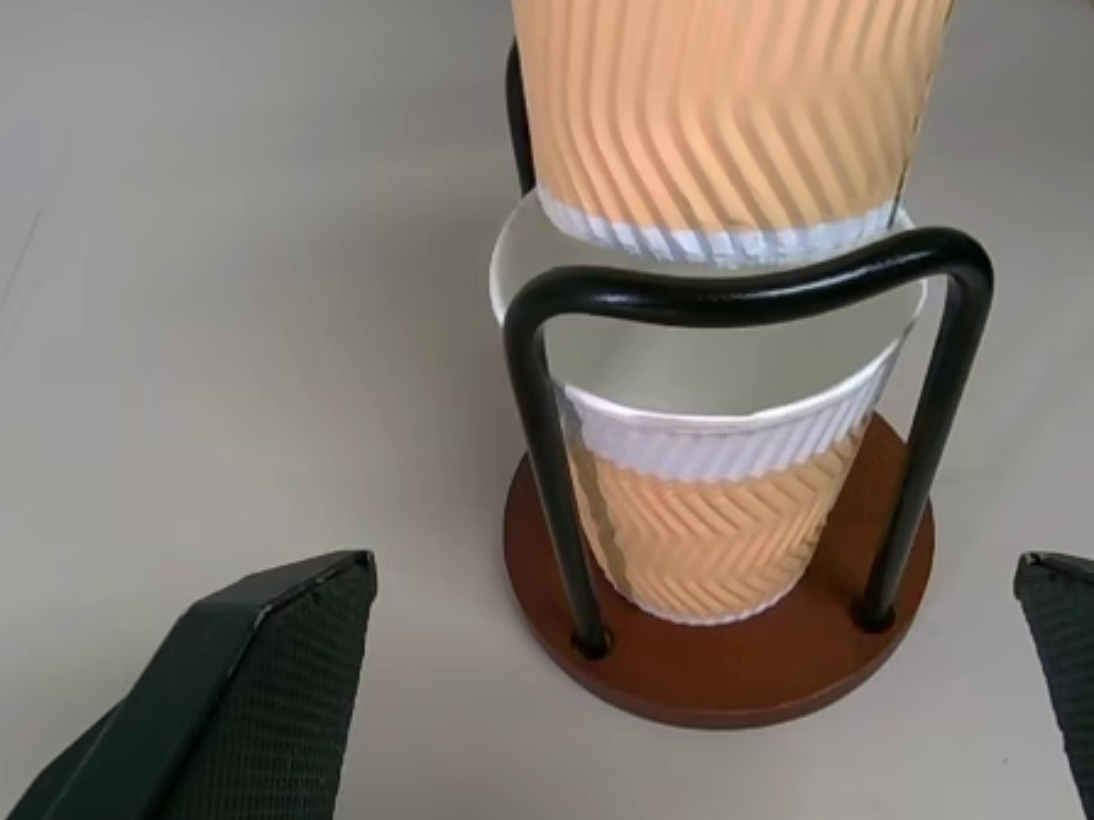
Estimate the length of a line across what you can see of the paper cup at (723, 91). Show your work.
Physical size ≈ 5.2 cm
Opposite edges: (527, 91), (926, 91)
Size in the image = 926 - 527 = 399 px
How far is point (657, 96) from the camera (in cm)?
11.7
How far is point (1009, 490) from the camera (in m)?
0.24
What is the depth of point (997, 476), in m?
0.24
